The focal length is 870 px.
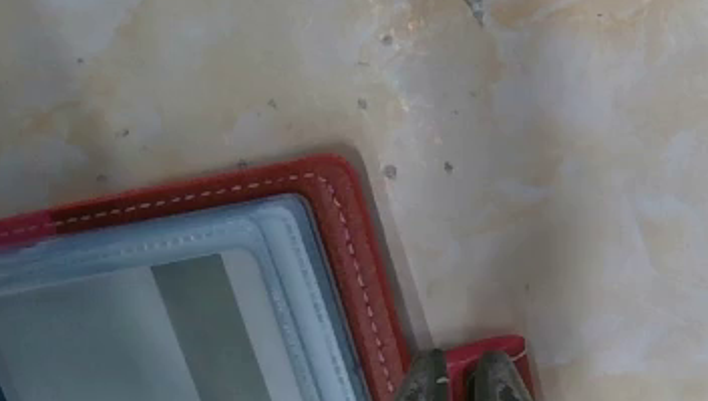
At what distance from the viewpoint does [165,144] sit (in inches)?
6.33

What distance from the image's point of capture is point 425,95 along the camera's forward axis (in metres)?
0.146

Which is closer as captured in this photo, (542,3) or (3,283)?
(542,3)

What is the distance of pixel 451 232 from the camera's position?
0.153 m

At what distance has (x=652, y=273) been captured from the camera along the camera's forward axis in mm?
146

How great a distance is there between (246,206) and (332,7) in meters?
0.037

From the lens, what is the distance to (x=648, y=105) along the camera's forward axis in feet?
0.451

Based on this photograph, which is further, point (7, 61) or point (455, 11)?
point (7, 61)

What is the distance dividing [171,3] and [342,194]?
4.2 cm

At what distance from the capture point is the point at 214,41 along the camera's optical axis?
153mm

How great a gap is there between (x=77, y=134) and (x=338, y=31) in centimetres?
5.2

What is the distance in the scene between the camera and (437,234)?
153mm

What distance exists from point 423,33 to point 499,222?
0.113ft

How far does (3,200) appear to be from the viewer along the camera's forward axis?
0.567 feet

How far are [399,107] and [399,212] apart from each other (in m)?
0.019

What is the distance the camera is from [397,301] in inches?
6.27

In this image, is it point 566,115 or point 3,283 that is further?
point 3,283

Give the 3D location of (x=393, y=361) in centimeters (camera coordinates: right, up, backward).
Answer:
(0.8, -3.0, -15.9)

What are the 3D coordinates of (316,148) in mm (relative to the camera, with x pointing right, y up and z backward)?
(-6, 9, -154)

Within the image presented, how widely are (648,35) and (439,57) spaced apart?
34 mm

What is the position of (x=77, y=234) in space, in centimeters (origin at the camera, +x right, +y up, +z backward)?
(-4.9, -0.6, -16.7)
